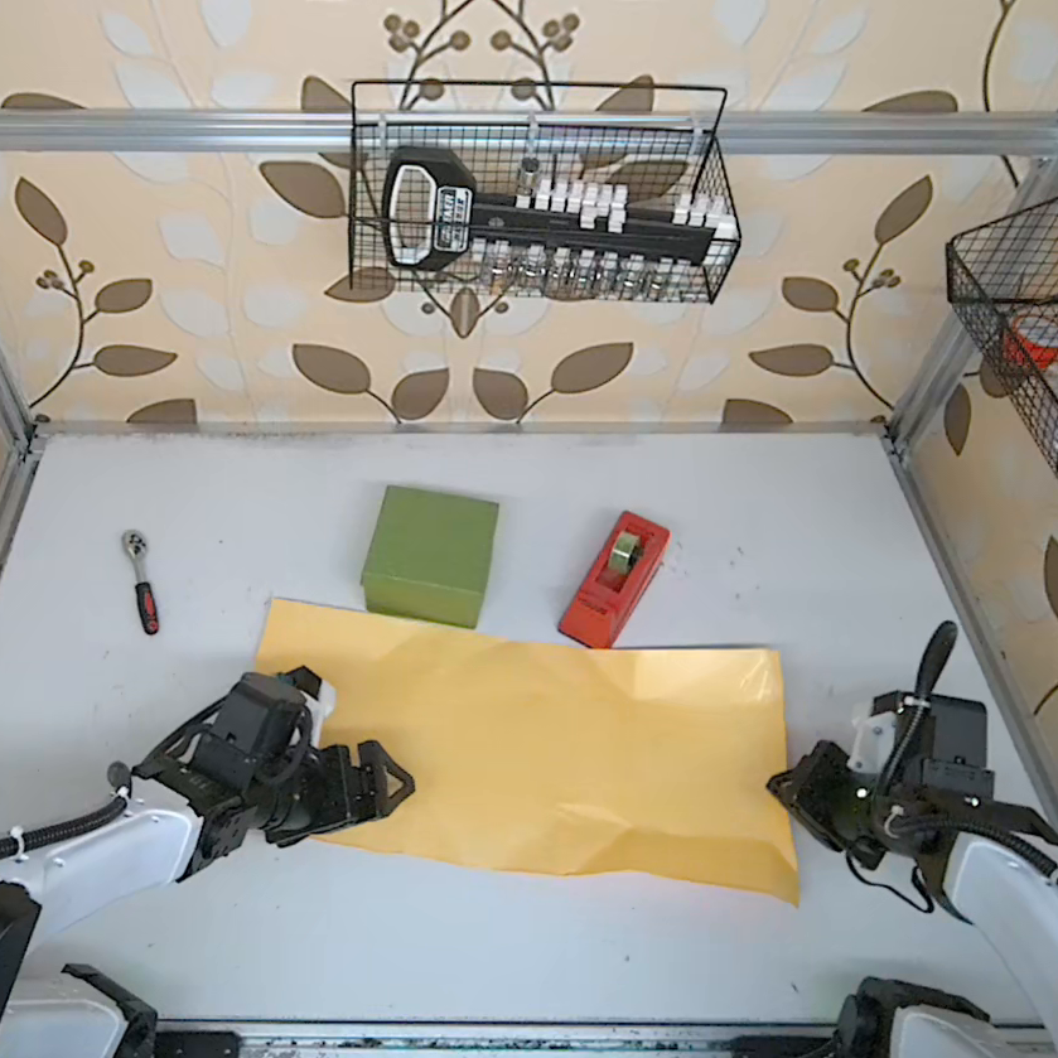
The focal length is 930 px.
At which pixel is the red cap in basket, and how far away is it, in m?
(1040, 347), 0.820 m
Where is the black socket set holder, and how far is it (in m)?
(435, 212), 0.852 m
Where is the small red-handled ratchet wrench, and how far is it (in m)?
(135, 545), 1.092 m
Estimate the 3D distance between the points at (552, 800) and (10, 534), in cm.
72.0
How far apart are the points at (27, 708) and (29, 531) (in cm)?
25.0
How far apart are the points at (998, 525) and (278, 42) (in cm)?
94.9
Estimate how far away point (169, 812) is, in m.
0.615
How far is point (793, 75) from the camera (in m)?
0.898
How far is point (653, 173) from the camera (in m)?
0.956
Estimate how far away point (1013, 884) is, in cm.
55.2
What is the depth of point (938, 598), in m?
1.063
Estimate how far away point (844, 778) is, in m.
0.782
